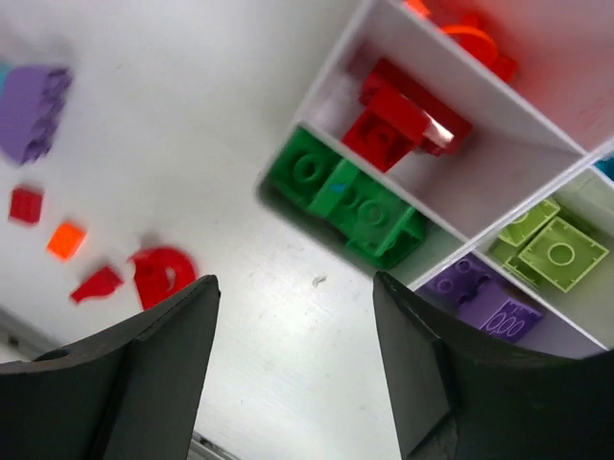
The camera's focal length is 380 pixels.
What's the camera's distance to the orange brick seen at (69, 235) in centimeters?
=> Maybe 26.8 cm.
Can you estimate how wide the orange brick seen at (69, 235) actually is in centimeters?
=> About 1.9 cm.
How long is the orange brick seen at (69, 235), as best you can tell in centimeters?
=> Estimated 2.7 cm.
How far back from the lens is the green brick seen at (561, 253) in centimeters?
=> 21.5 cm.
